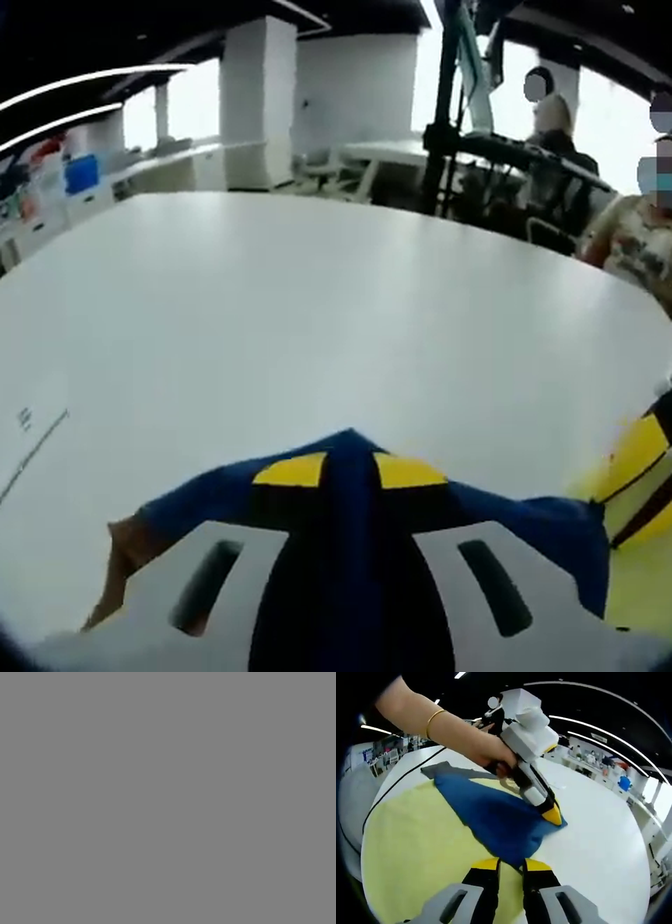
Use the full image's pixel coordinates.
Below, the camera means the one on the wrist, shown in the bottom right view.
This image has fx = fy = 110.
[INFO] camera depth of the spot at (529, 796): 14.9 centimeters
[INFO] the dark blue cloth garment at (496, 816) camera range: 18.0 centimeters
[INFO] the spot at (450, 880) distance from viewpoint: 8.9 centimeters
[INFO] lens-to-spot at (416, 801) distance: 18.0 centimeters
[INFO] 3D distance between the dark blue cloth garment at (496, 816) and the spot at (529, 796): 6.5 centimeters
